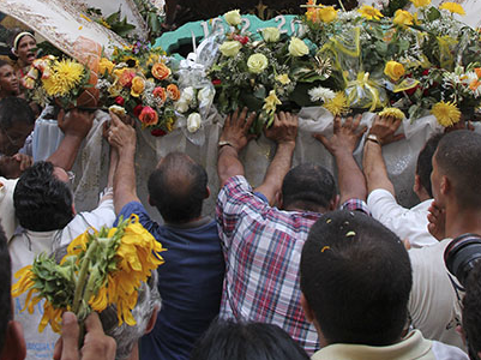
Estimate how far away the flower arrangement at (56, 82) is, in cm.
402.0
